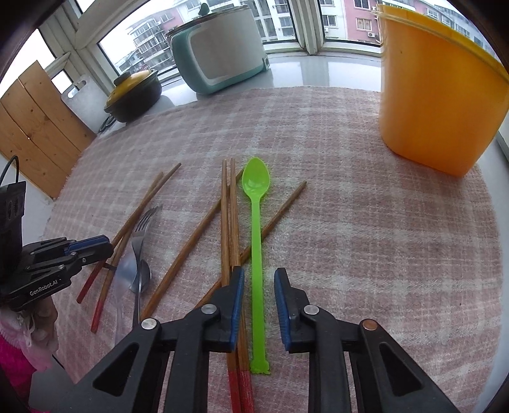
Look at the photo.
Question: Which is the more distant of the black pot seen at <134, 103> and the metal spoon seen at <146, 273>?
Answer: The black pot.

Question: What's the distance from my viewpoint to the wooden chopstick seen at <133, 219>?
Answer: 0.195 m.

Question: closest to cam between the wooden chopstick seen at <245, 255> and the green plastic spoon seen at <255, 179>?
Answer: The wooden chopstick.

